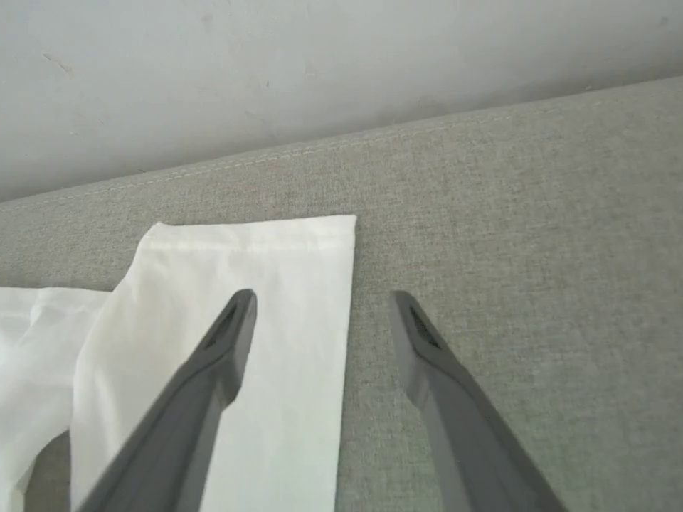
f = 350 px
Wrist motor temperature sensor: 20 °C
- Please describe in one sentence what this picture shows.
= Two dark gripper fingers are positioned above a grey fabric surface on which white cloth is lying, with a pale, marked surface behind it.
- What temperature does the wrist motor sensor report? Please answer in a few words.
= 20 °C
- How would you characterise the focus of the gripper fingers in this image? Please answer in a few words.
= Slightly blurred.
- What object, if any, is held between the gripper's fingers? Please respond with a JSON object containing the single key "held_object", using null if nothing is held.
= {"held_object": null}
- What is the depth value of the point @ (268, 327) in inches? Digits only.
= 6.2
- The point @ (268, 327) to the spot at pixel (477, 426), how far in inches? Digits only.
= 4.3
